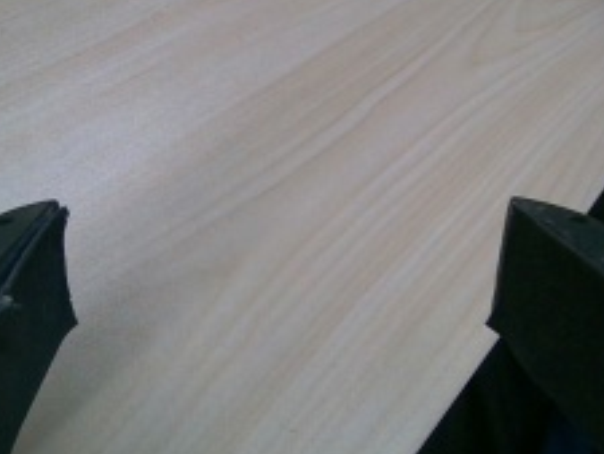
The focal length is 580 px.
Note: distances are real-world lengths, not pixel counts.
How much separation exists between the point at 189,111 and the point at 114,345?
0.071m

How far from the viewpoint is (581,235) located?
0.297 feet

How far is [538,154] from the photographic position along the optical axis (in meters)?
0.236

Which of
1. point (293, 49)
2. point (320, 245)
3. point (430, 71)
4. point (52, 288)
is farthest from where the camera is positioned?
point (430, 71)

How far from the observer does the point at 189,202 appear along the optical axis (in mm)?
158

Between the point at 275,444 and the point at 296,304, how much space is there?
3.7 centimetres

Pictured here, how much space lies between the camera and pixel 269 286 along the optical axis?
0.161 metres

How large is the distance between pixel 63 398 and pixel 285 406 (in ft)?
0.181

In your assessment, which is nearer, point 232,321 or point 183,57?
point 232,321

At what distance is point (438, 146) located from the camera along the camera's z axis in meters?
0.212

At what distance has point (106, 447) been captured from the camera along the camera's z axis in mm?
127

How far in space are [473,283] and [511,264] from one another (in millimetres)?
100

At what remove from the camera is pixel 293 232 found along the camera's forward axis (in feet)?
0.561

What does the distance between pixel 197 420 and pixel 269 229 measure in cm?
5.6

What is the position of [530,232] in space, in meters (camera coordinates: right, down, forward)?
(0.034, 0.001, 0.095)

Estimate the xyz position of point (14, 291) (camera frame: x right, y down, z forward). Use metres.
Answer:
(-0.038, 0.009, 0.073)

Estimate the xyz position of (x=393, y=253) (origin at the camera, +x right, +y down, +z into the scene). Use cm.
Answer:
(2.7, 0.8, 18.5)

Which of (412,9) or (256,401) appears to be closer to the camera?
(256,401)

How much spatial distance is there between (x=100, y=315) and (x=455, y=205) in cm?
12.4

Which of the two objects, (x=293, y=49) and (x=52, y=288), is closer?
(x=52, y=288)

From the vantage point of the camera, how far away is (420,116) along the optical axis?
214mm

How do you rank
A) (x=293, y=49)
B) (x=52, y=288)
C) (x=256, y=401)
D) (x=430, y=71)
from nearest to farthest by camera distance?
1. (x=52, y=288)
2. (x=256, y=401)
3. (x=293, y=49)
4. (x=430, y=71)

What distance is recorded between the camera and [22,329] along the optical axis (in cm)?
7.7
